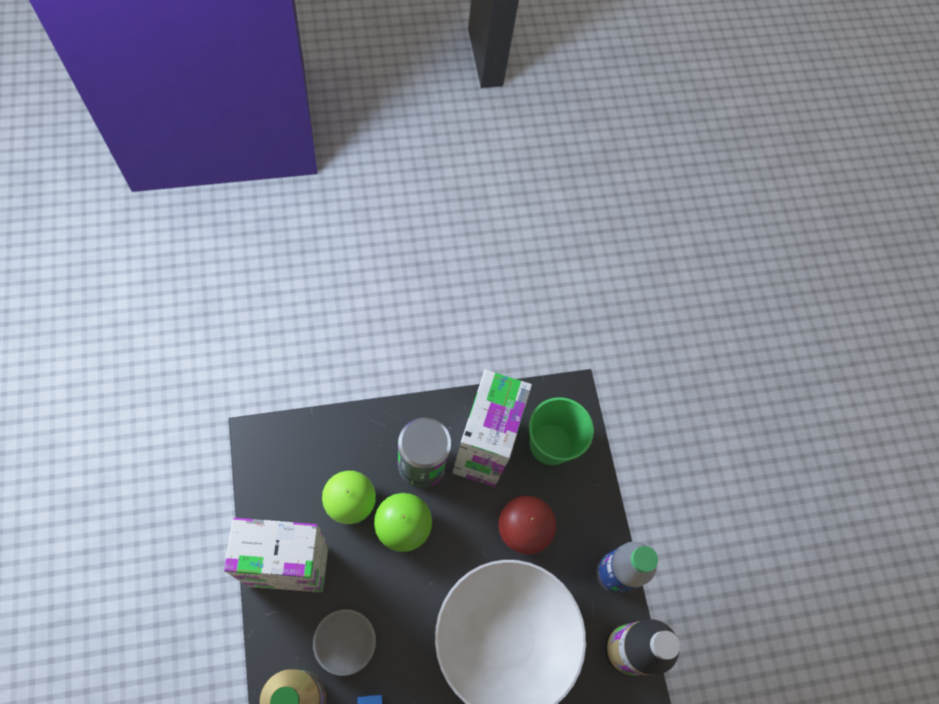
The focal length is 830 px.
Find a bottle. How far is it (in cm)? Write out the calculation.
Pixel: (627, 567)
Opposite edges: (618, 548), (637, 587)
Apparent size = sqrt((637 - 618)^2 + (587 - 548)^2) = 43 px
True size: about 5.1 cm
Distance = focal length * true size / apparent size = 830 * 5.1 / 43 = 98.4 cm
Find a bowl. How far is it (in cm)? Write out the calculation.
Pixel: (510, 636)
Opposite edges: (436, 632), (584, 632)
Apparent size = 584 - 436 = 148 px
True size: about 18.8 cm
Distance = focal length * true size / apparent size = 830 * 18.8 / 148 = 105.4 cm
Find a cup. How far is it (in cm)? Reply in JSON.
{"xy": [559, 431], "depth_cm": 118.1}
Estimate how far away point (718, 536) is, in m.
1.878
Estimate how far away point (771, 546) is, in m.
1.880
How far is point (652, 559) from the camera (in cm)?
98.4
